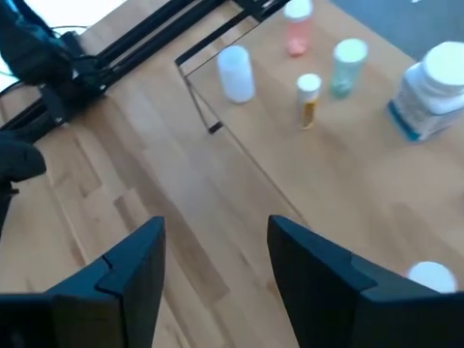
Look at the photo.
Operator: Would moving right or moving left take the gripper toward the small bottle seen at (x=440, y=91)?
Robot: right
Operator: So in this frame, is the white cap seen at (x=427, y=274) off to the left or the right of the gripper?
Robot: right
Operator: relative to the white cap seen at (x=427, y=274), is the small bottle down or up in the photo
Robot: up
